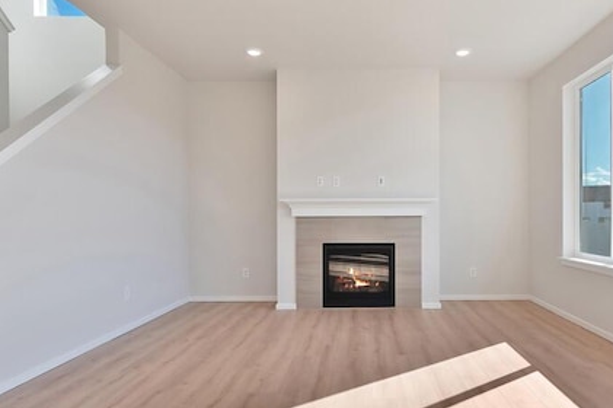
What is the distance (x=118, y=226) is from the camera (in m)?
4.11

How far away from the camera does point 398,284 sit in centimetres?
480

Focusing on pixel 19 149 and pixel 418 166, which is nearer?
pixel 19 149

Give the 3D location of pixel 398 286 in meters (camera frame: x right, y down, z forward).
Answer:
(1.09, 0.96, 4.80)

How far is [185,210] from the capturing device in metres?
5.47

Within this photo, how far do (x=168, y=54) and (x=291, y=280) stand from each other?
2.78 meters

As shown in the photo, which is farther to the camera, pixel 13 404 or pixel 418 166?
pixel 418 166

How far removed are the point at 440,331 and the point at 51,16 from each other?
576cm

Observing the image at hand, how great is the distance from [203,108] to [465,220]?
362cm

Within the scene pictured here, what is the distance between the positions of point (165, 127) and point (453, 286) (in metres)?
3.92

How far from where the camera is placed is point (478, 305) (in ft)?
15.5

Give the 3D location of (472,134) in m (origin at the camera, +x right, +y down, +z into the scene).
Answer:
(2.14, -0.88, 5.19)

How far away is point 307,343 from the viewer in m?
3.57

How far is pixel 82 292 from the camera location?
3612 mm

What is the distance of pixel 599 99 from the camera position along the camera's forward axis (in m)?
3.74

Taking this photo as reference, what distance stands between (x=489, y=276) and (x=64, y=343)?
444 centimetres

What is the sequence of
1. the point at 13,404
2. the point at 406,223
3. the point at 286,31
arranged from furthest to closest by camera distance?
1. the point at 406,223
2. the point at 286,31
3. the point at 13,404

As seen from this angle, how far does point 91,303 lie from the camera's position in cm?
370

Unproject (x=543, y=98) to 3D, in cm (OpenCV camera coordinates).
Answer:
(281, -125, 469)

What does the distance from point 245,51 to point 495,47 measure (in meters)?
2.56

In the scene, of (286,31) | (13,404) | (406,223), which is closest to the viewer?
(13,404)

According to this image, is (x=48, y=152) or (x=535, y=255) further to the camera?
(x=535, y=255)

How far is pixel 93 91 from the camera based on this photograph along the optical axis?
3.77m
